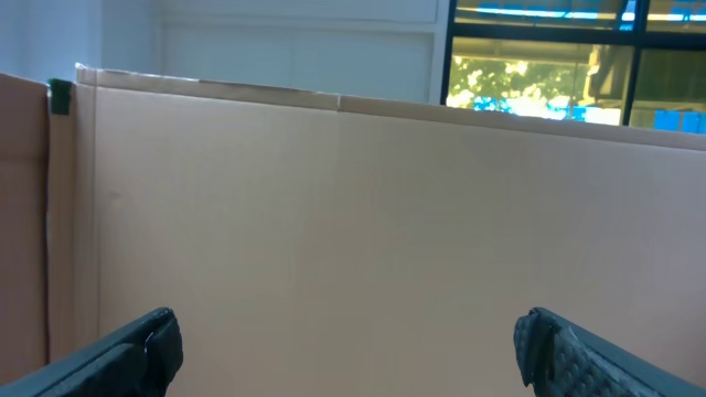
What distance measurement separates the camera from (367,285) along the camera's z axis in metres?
0.73

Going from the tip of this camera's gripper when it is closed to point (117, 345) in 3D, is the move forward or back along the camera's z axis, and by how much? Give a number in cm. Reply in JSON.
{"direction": "back", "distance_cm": 2.0}

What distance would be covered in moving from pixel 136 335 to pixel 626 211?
842 mm

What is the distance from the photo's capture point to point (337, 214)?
2.334 ft

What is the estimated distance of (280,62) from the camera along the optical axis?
298.4 centimetres

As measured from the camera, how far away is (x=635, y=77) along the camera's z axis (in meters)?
2.90

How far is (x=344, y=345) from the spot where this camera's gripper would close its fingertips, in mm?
702

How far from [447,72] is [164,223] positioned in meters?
2.73

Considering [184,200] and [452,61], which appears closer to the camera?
[184,200]

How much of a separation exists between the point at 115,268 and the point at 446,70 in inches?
110.89

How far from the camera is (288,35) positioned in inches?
116.51

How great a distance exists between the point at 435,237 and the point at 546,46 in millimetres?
2922

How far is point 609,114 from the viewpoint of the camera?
9.651 ft

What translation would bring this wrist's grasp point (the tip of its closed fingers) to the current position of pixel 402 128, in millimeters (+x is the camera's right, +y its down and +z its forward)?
(93, -171, 594)

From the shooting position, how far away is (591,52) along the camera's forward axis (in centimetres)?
289.4

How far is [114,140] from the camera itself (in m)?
0.70

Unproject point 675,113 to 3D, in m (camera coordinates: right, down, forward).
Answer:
(2.642, -0.712, 2.910)

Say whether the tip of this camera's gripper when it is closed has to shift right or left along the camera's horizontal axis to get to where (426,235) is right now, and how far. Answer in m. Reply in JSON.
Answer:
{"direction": "right", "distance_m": 0.144}

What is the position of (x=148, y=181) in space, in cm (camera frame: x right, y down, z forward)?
(-41.0, -3.6, 70.9)

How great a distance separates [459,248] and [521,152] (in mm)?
220

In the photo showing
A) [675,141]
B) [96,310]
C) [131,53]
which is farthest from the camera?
[131,53]

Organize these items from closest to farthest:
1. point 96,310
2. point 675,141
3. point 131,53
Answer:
point 675,141 < point 96,310 < point 131,53

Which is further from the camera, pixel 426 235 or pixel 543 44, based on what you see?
pixel 543 44

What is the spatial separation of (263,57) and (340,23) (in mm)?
701

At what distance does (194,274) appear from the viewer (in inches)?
28.76

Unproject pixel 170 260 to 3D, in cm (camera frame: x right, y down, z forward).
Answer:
(-37.5, 12.5, 72.8)

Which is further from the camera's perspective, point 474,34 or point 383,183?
point 474,34
